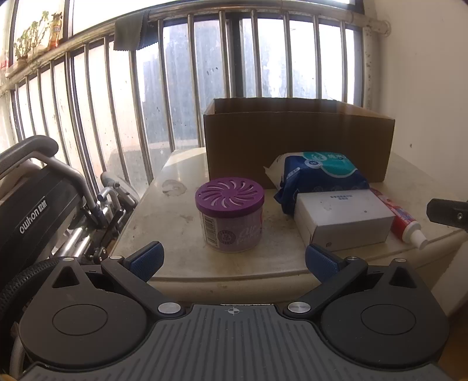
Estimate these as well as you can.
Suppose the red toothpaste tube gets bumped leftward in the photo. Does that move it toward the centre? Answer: yes
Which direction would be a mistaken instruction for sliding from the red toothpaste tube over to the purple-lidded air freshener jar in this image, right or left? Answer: right
